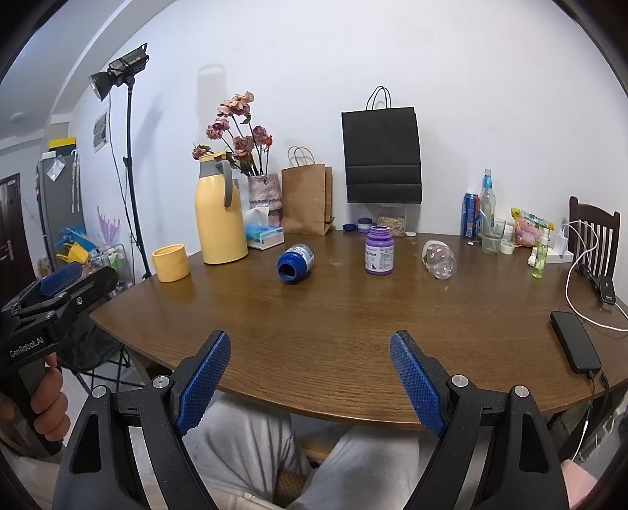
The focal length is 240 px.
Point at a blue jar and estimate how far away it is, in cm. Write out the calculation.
Position in the image: (295, 263)
Edge pixels: (280, 277), (310, 248)
Size in the image = √((310 - 280)² + (277 - 248)²) = 42 px
Actual size ≈ 9.1 cm
Depth = focal length × actual size / size in the image = 240 × 9.1 / 42 = 52.0 cm
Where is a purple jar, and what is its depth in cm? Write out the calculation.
Position in the image: (380, 245)
Edge pixels: (379, 225), (379, 274)
Size in the image = 274 - 225 = 49 px
Actual size ≈ 10.4 cm
Depth = focal length × actual size / size in the image = 240 × 10.4 / 49 = 50.9 cm
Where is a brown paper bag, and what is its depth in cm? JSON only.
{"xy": [306, 184], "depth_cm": 85.9}
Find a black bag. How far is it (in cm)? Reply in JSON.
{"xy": [382, 154], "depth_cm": 68.3}
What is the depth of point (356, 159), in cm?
72.8
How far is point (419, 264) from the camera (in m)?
0.552
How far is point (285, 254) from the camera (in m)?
0.492
